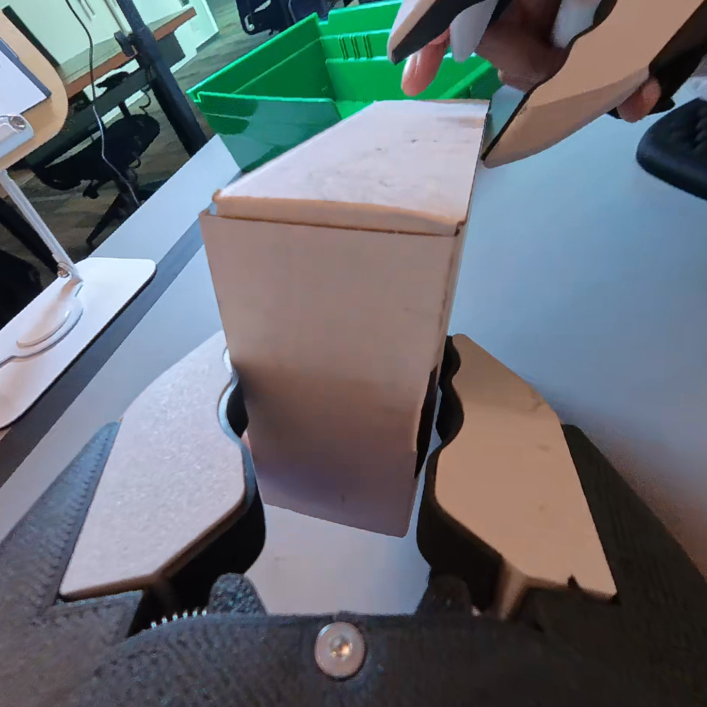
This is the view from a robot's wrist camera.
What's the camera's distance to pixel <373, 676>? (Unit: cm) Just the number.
4.6
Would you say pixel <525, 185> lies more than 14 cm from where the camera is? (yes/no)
yes
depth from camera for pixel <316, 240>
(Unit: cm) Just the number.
8.4
